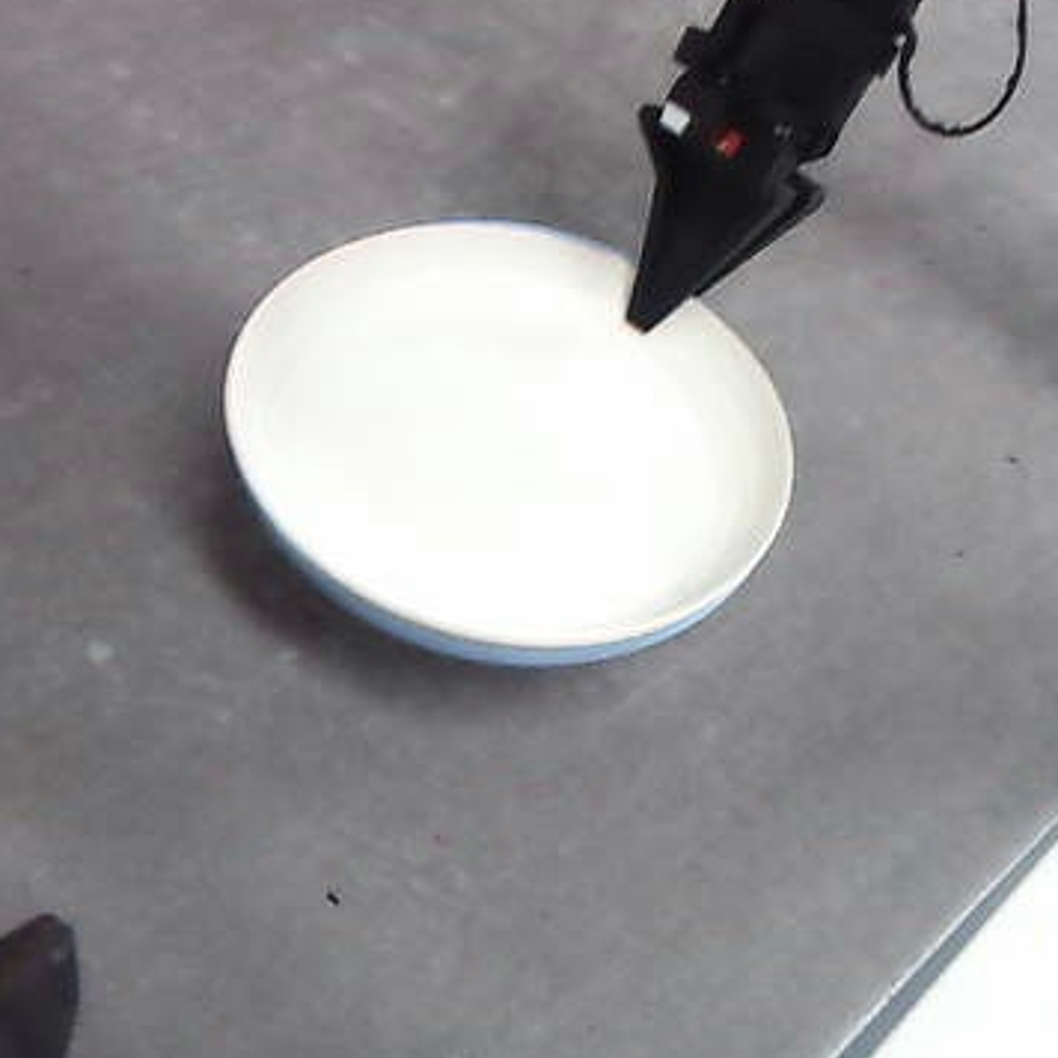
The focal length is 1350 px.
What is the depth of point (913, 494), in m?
0.628
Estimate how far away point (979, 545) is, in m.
0.616
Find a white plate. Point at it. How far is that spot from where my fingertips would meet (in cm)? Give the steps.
Where the fingertips would meet: at (592, 946), depth ≈ 12.3 cm
White plate: at (530, 479), depth ≈ 53.0 cm
Ahead = object depth − fingertip depth = 53.0 − 12.3 = 40.7 cm
Right of the fingertips ≈ -2.1 cm
Down from the fingertips ≈ -8.6 cm
Distance = √(ahead² + right² + down²) = √(40.7² + (-2.1)² + (-8.6)²) = 41.7 cm
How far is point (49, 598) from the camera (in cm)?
52.1
